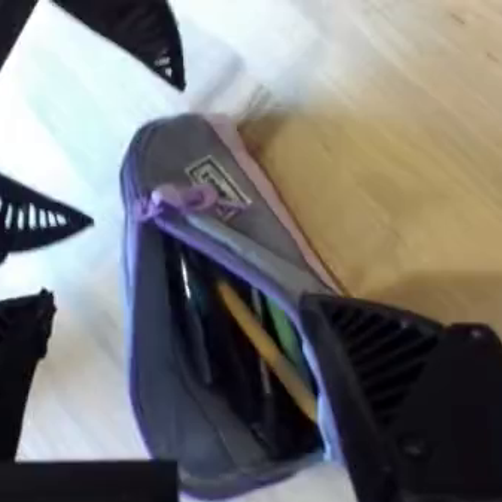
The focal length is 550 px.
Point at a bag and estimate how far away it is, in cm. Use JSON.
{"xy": [219, 255], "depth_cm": 27.1}
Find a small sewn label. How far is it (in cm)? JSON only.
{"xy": [206, 172], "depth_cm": 30.7}
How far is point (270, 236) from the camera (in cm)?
30.0
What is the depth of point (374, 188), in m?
0.326
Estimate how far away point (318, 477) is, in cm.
33.1
